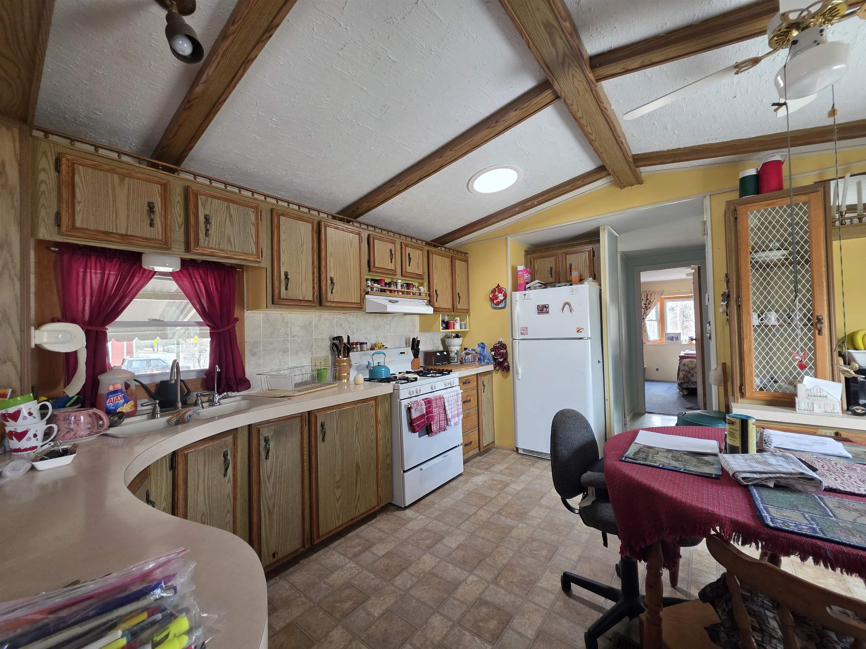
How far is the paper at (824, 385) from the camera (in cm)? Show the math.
Opposite edges: (803, 378), (842, 392)
True span: about 23.4 cm
Span in pixels = sqrt((842 - 803)^2 + (392 - 378)^2) = 41 px
Focal length: about 330 px
Distance from the camera = focal length * true span / span in pixels = 330 * 23.4 / 41 = 188.3 cm
